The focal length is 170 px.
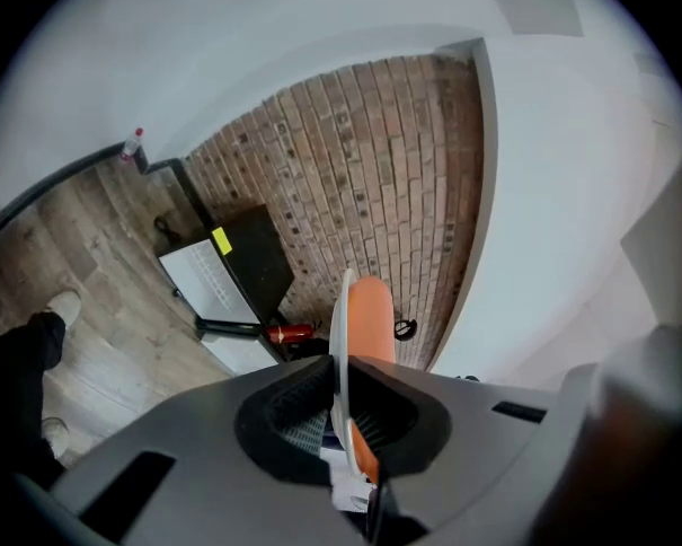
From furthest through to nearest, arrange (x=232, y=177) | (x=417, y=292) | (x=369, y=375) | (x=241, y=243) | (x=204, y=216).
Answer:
1. (x=417, y=292)
2. (x=204, y=216)
3. (x=232, y=177)
4. (x=241, y=243)
5. (x=369, y=375)

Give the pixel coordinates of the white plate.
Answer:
(339, 308)

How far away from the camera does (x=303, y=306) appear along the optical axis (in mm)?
1259

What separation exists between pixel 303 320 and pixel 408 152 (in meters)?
1.358

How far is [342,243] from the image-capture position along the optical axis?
861mm

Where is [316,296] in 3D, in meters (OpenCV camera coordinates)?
(-0.172, 0.161, 1.165)

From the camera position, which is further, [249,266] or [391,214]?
[391,214]

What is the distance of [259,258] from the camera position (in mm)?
645

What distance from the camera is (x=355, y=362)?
0.300ft

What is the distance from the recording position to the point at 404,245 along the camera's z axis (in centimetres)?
83.5

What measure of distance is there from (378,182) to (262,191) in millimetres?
522

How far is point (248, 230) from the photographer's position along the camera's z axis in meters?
0.588

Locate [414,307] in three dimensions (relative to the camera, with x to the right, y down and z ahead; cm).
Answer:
(52.6, 24.6, 116.1)

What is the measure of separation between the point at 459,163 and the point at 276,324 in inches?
62.40

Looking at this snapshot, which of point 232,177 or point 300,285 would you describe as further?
point 300,285

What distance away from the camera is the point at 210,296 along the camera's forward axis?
2.145ft

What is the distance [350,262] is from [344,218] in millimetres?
261

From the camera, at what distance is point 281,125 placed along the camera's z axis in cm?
51.6
